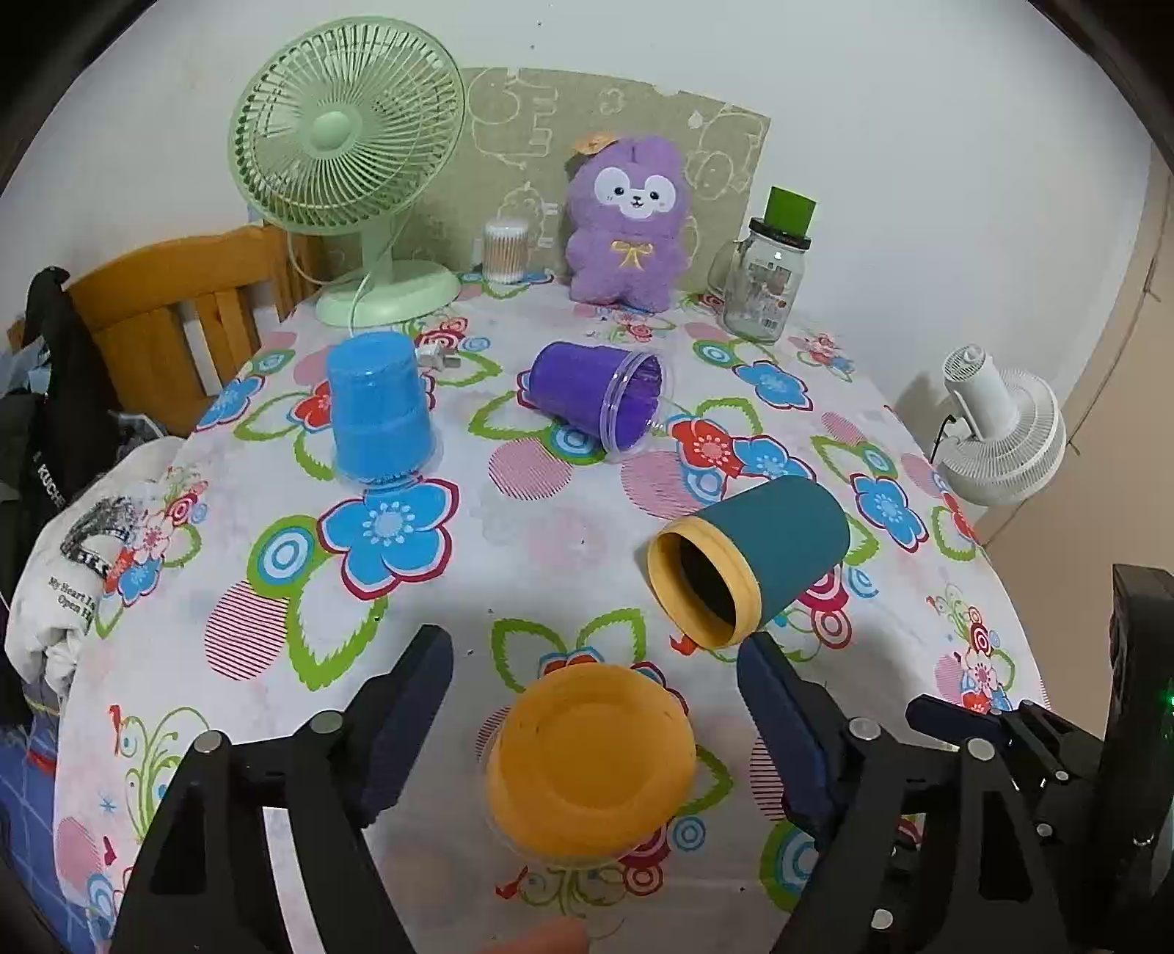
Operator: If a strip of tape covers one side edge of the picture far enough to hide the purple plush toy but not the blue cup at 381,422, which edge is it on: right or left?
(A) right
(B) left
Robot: (A) right
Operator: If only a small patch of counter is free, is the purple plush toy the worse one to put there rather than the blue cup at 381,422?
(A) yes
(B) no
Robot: (A) yes
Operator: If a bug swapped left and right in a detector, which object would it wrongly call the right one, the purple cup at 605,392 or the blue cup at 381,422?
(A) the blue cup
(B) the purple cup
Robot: (A) the blue cup
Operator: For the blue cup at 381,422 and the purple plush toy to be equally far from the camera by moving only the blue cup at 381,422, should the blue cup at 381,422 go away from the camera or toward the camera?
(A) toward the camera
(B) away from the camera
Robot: (B) away from the camera
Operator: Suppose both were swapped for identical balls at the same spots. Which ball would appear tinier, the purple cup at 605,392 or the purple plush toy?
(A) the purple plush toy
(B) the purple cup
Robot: (A) the purple plush toy
